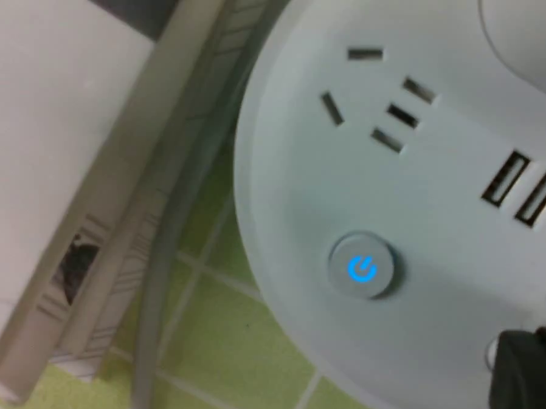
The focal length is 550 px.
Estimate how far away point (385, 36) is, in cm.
11.8
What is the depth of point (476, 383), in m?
0.133
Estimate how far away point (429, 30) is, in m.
0.117
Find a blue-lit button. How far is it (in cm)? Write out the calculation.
Position in the image: (360, 257)
Opposite edges: (329, 264), (393, 264)
Span in pixels = 393 − 329 = 64 px
True span ≈ 1.5 cm
Distance = focal length × true span ÷ span in pixels = 550 × 1.5 ÷ 64 = 12.9 cm
